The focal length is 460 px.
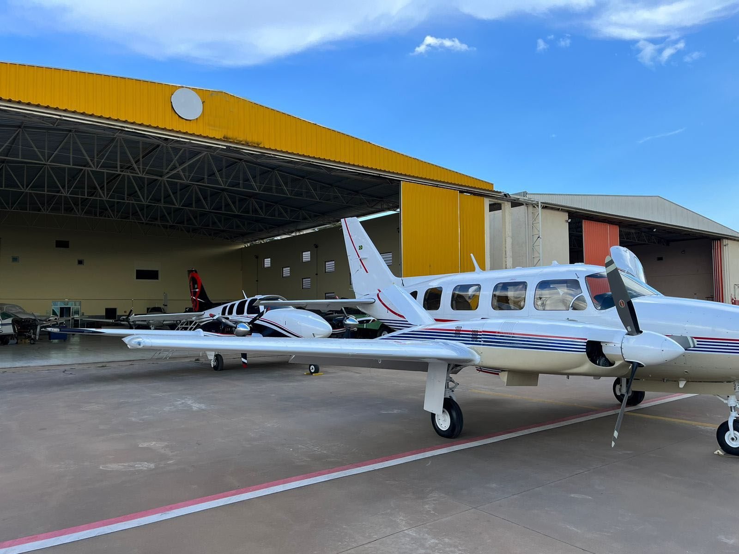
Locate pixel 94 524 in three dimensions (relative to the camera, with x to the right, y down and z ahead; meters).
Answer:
(-2.24, 2.01, 3.77)

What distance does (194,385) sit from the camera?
35.6 feet

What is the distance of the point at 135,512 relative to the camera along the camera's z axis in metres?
3.97

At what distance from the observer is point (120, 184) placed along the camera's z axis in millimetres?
24375

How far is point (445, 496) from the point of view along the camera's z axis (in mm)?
4301

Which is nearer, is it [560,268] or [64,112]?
[560,268]

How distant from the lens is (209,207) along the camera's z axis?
91.9 ft

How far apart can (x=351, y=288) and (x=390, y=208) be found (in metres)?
5.76

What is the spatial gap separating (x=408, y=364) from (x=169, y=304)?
3434 cm

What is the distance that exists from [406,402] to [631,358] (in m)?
4.68

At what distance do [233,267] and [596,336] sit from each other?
38.6 meters

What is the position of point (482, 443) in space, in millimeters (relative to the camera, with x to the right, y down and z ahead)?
(1468, 2162, 5992)

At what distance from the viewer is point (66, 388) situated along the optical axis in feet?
34.2

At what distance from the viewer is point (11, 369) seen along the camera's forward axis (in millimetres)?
13625

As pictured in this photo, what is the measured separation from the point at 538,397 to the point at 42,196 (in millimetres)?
30589

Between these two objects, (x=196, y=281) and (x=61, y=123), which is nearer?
(x=61, y=123)

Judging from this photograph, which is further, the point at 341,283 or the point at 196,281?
the point at 341,283

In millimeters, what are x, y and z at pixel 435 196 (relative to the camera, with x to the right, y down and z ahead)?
(2697, -3284, 18969)

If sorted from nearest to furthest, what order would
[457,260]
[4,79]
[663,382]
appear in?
1. [663,382]
2. [4,79]
3. [457,260]

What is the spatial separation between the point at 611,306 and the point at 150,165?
19.6 m

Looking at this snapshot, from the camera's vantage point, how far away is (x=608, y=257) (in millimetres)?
5316

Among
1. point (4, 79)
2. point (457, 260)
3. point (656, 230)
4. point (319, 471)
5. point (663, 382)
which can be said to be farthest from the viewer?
point (656, 230)

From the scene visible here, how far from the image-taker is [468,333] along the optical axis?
241 inches
